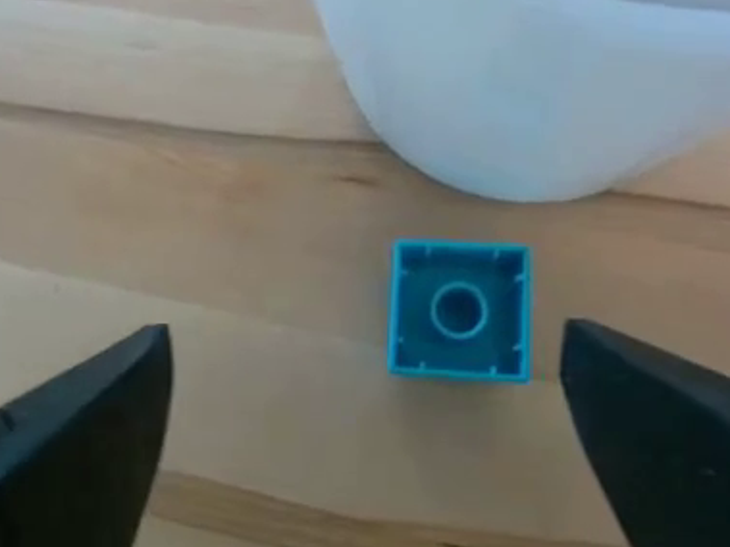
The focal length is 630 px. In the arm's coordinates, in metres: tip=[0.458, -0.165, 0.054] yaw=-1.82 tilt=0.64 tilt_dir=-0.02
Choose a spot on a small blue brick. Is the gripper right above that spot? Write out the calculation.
Small blue brick: at (459, 311)
Where the gripper would land: (398, 375)
Gap right in the picture ≈ 0.015 m
Gap up in the picture ≈ 0.015 m
Picture right, in the arm's axes = (cos(yaw), sin(yaw)) = (cos(-1.82), sin(-1.82)) = (-0.247, -0.969)
Picture up, in the arm's axes = (-sin(yaw), cos(yaw)) = (0.969, -0.247)
Move = gap right × picture right + gap up × picture up = 0.015 × (-0.247, -0.969) + 0.015 × (0.969, -0.247) = (0.011, -0.018) m
New position = tip + move = (0.458, -0.165) + (0.011, -0.018) = (0.469, -0.183) m
Distance to move = √(0.011² + (-0.018)²) = 0.021 m
Lined up (within 0.02 m)? 0.021 ≥ 0.02, so no
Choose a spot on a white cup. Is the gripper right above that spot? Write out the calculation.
White cup: at (596, 24)
Where the gripper would land: (398, 375)
Gap right in the picture ≈ 0.029 m
Gap up in the picture ≈ 0.035 m
Picture right, in the arm's axes = (cos(yaw), sin(yaw)) = (cos(-1.82), sin(-1.82)) = (-0.247, -0.969)
Picture up, in the arm's axes = (-sin(yaw), cos(yaw)) = (0.969, -0.247)
Move = gap right × picture right + gap up × picture up = 0.029 × (-0.247, -0.969) + 0.035 × (0.969, -0.247) = (0.027, -0.037) m
New position = tip + move = (0.458, -0.165) + (0.027, -0.037) = (0.485, -0.202) m
Distance to move = √(0.027² + (-0.037)²) = 0.046 m
Lined up (within 0.02 m)? 0.046 ≥ 0.02, so no
